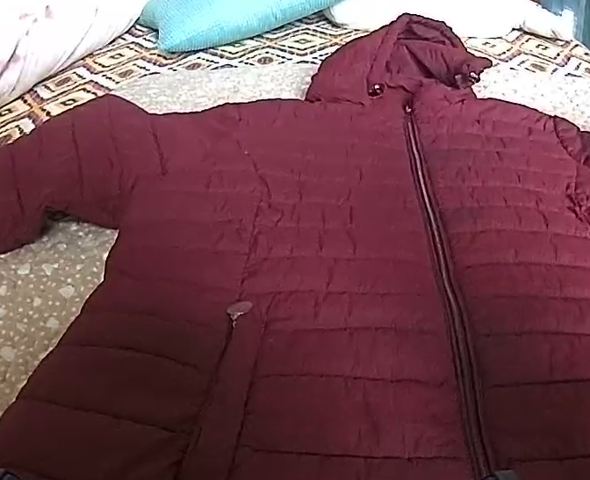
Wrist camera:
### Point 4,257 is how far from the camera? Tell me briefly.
The distance between the lens and point 4,257 is 433 millimeters.

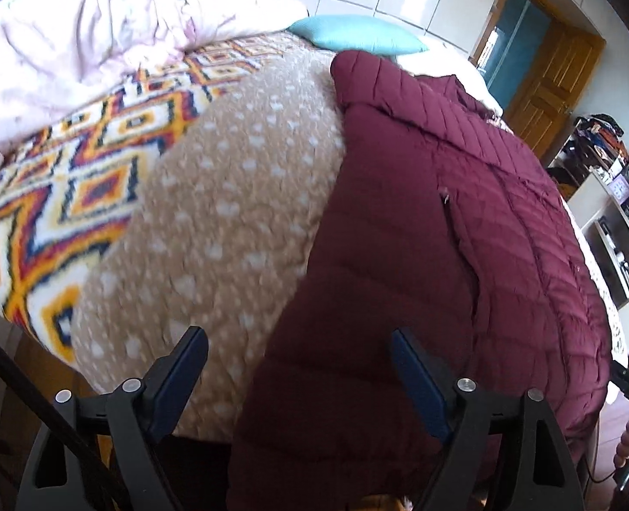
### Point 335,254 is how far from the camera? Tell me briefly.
The distance between the lens and point 335,254 is 154 millimeters.

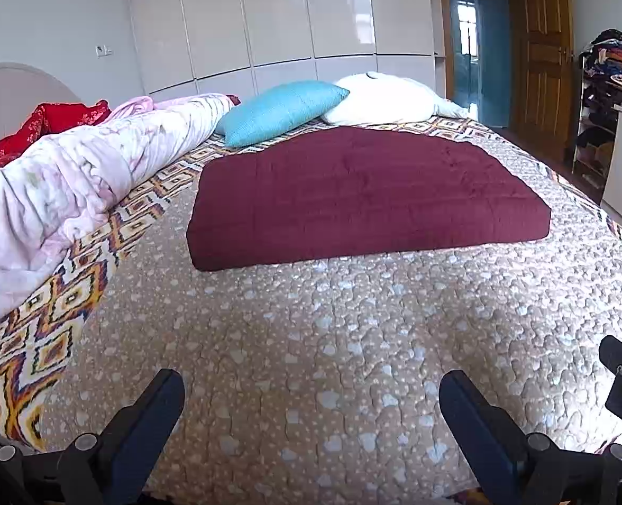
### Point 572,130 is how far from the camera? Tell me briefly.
The distance between the lens and point 572,130 is 1844 millimeters.

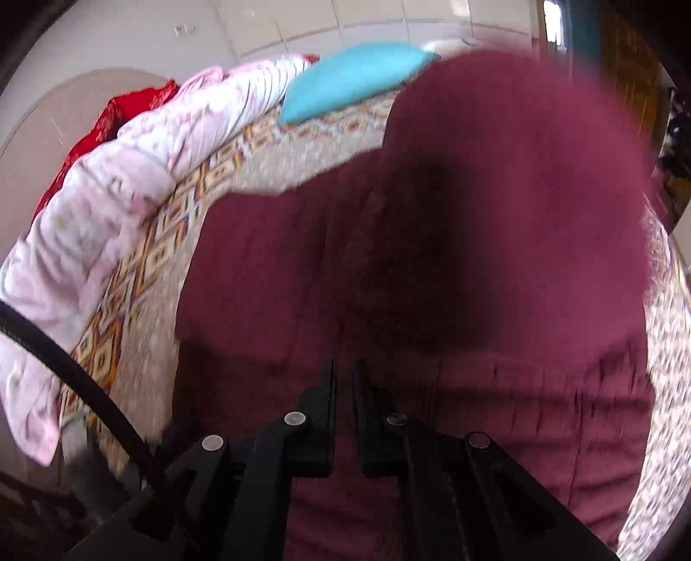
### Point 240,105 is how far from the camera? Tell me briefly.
The distance between the lens and point 240,105 is 578 millimeters.

